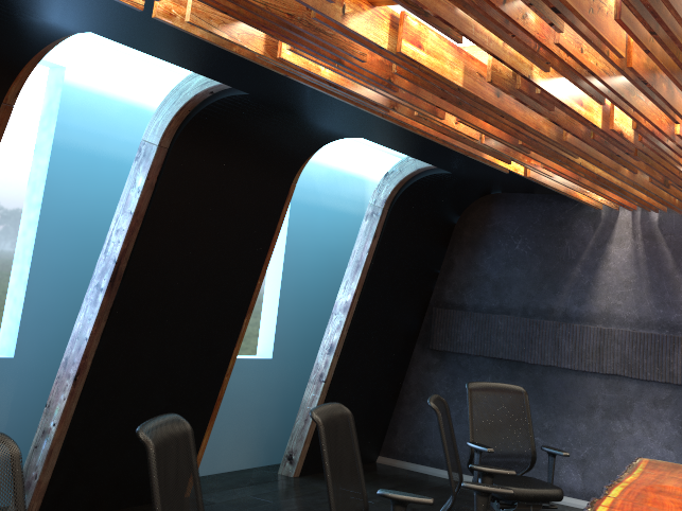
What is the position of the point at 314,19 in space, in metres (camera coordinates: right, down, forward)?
(-0.12, -1.02, 3.94)

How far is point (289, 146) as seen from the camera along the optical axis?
754 cm

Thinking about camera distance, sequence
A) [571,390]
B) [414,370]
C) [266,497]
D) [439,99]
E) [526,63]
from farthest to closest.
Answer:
[414,370]
[571,390]
[266,497]
[439,99]
[526,63]

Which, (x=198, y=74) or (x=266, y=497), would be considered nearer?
(x=198, y=74)

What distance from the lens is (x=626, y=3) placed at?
3298mm

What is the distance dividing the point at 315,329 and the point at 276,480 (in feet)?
6.11

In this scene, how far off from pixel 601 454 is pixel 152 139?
18.8 feet

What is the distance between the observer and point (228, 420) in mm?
9437

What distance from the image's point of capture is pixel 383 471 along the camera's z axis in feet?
34.5

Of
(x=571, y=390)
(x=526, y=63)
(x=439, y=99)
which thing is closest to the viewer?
(x=526, y=63)

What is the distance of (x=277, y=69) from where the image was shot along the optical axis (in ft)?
16.3

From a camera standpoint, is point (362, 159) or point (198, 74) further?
point (362, 159)

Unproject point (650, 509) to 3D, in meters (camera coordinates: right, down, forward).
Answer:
(1.69, 1.36, 5.48)

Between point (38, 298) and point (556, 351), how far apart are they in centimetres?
533

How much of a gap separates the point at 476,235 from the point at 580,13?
7.19 m

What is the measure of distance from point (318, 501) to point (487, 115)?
436 centimetres

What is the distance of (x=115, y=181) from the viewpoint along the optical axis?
783 centimetres

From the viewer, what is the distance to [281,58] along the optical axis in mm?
4678

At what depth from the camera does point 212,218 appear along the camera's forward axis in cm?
724

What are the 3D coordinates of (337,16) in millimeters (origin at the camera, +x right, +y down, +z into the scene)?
(-13, -1023, 3916)

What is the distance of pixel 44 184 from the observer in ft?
23.6

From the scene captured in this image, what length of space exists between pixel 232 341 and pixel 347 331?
71.4 inches

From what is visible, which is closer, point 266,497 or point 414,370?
point 266,497
